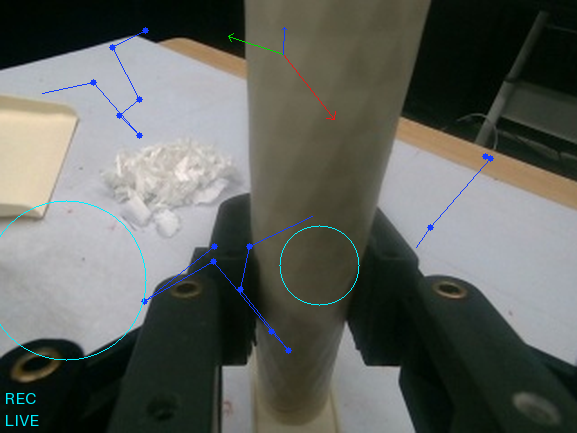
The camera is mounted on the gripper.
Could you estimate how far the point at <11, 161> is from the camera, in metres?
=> 0.340 m
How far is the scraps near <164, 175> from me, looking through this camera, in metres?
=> 0.356 m
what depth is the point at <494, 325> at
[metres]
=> 0.064 m
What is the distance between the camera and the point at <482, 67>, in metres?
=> 1.562 m
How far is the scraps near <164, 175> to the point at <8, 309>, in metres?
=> 0.165 m
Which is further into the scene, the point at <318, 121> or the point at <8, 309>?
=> the point at <8, 309>
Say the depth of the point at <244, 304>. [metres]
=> 0.079 m
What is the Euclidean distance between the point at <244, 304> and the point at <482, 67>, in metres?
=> 1.770 m
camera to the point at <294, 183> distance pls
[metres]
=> 0.062 m
